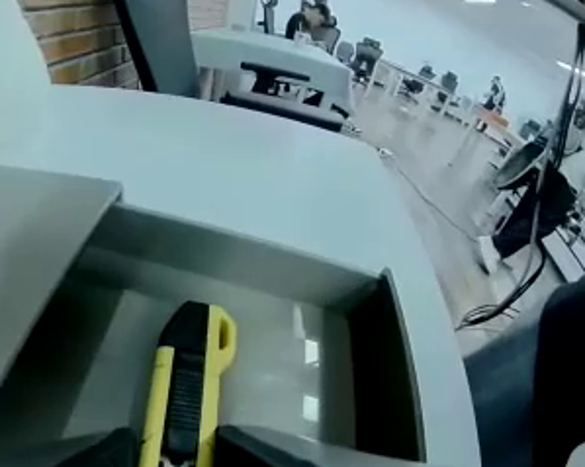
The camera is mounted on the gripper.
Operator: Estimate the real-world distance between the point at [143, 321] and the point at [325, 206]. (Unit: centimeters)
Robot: 19.0cm.
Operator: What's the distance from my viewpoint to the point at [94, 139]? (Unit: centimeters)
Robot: 25.0cm.
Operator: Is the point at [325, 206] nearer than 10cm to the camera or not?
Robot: No.
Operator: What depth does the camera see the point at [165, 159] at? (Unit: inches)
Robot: 10.1in.
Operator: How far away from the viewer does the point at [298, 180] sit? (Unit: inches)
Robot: 12.0in.
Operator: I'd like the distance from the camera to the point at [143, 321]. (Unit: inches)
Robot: 5.6in.
